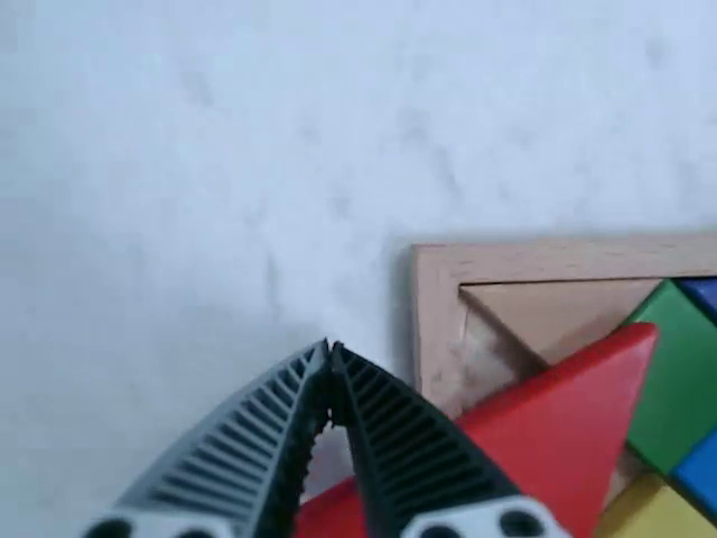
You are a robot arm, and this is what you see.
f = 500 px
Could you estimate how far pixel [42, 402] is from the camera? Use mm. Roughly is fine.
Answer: 122
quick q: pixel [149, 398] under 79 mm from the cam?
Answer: nope
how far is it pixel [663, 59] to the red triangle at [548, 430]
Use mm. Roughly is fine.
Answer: 97
